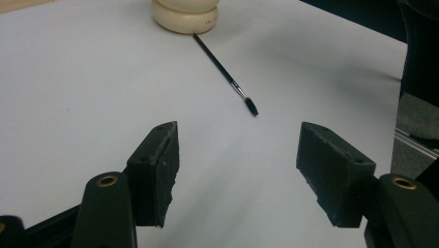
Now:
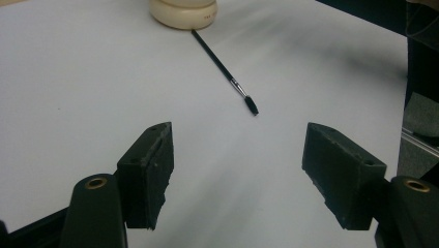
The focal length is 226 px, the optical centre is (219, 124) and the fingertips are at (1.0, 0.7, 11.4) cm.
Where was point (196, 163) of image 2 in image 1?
[199, 162]
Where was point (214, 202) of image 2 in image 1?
[216, 199]
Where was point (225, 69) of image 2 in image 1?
[226, 72]
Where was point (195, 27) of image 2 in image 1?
[196, 31]
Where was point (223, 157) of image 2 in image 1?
[224, 156]
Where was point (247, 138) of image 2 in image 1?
[248, 138]
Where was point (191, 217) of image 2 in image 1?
[194, 214]
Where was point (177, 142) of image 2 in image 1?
[181, 141]
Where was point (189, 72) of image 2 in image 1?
[192, 75]
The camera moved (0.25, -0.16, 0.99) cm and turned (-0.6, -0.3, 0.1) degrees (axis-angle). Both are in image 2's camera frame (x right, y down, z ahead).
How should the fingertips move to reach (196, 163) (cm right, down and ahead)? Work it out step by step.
Match in image 1: (199, 162)
Lens distortion: small
With the camera's turn undone = (199, 162) rotated by (0.6, 0.3, -0.1) degrees = (200, 160)
Disparity in x = 200 - 196 = 4 px, too small to triangulate
Depth by eye ~ 20.1 cm
Right of the camera = (x - centre x) * depth / focal length = (196 - 219) * 20.1 / 226 = -2.0 cm
Down from the camera = (y - centre y) * depth / focal length = (163 - 124) * 20.1 / 226 = 3.5 cm
From the fingertips = (right, down, depth) - fingertips = (-2.0, 3.5, 20.1) - (1.0, 0.7, 11.4) = (-3.0, 2.8, 8.7) cm
Between the fingers? no
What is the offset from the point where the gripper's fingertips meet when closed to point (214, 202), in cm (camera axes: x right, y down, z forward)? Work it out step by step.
Match in image 1: (216, 199)
Lens distortion: small
With the camera's turn undone = (216, 199) rotated by (0.6, 0.3, -0.1) degrees = (217, 196)
Disparity in y = 196 - 202 = -6 px, too small to triangulate
Depth by eye ~ 18.3 cm
Right of the camera = (x - centre x) * depth / focal length = (214 - 219) * 18.3 / 226 = -0.4 cm
Down from the camera = (y - centre y) * depth / focal length = (202 - 124) * 18.3 / 226 = 6.3 cm
From the fingertips = (right, down, depth) - fingertips = (-0.4, 6.3, 18.3) - (1.0, 0.7, 11.4) = (-1.4, 5.6, 6.9) cm
Between the fingers? no
